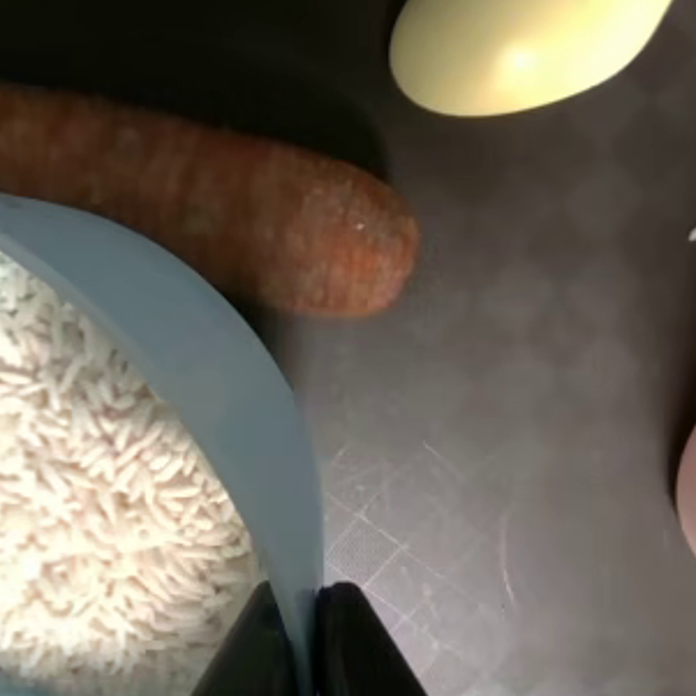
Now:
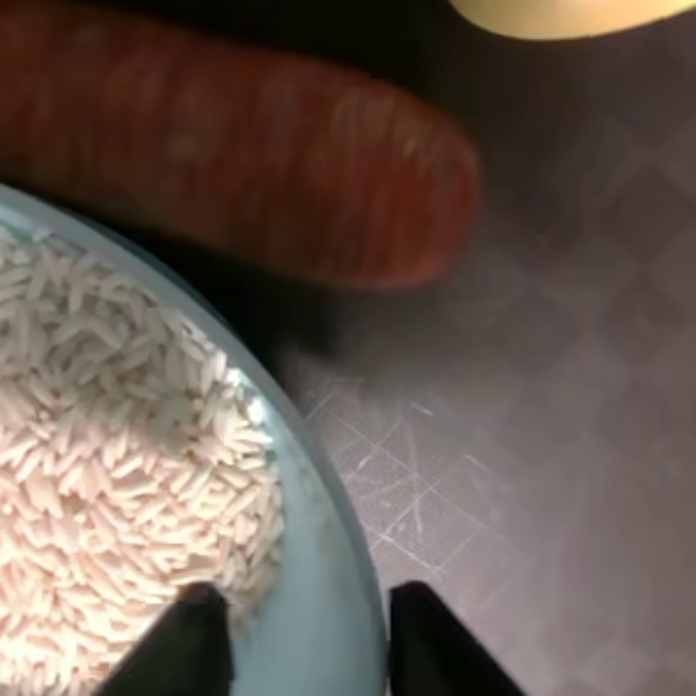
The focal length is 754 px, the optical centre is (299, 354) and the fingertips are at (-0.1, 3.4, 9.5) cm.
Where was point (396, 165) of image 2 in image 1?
[350, 237]
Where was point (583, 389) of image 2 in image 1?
[519, 387]
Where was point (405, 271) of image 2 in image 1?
[361, 307]
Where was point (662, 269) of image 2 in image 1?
[575, 292]
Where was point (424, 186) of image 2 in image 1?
[372, 250]
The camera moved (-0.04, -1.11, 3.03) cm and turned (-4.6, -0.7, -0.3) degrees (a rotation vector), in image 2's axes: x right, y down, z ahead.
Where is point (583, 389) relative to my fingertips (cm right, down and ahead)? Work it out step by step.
Match in image 1: (519, 387)
Lens distortion: small
Corrected for the turn = (519, 387) rotated by (4.6, 0.7, 0.3) degrees = (529, 328)
Disparity in y = 328 − 389 = -61 px
Pixels from centre = 328 − 354 = -26 px
Depth = (focal length × move down − pixels from centre × move ahead) ÷ disparity = (754 × (-1.11) − (-26) × 3.03) ÷ (-61) = (-836.94 − (-78.78)) ÷ (-61) = -758.16 ÷ (-61) = 12.4 cm
Right of the camera = (x − centre x) × depth ÷ focal length = (583 − 299) × 12.4 ÷ 754 = 4.7 cm
Down from the camera = (y − centre y) × depth ÷ focal length = (389 − 354) × 12.4 ÷ 754 = 0.6 cm
From the fingertips = (right, down, depth) − fingertips = (4.7, 0.6, 12.4) − (-0.1, 3.4, 9.5) = (4.8, -2.8, 2.9) cm
Would closing now pinch that exact spot? no
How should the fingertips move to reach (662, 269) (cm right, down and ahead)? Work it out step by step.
Match in image 1: (575, 292)
Lens distortion: small
Corrected for the turn = (575, 292) rotated by (4.6, 0.7, 0.3) degrees = (589, 232)
Disparity in x = 589 − 662 = -73 px
Pixels from centre = 589 − 299 = 290 px
Depth = (focal length × move right − pixels from centre × move ahead) ÷ disparity = (754 × (-0.04) − 290 × 3.03) ÷ (-73) = (-30.16 − 878.7) ÷ (-73) = -908.86 ÷ (-73) = 12.5 cm
Right of the camera = (x − centre x) × depth ÷ focal length = (662 − 299) × 12.5 ÷ 754 = 6.0 cm
Down from the camera = (y − centre y) × depth ÷ focal length = (269 − 354) × 12.5 ÷ 754 = -1.4 cm
From the fingertips = (right, down, depth) − fingertips = (6.0, -1.4, 12.5) − (-0.1, 3.4, 9.5) = (6.1, -4.8, 3.0) cm
Would closing now pinch that exact spot? no
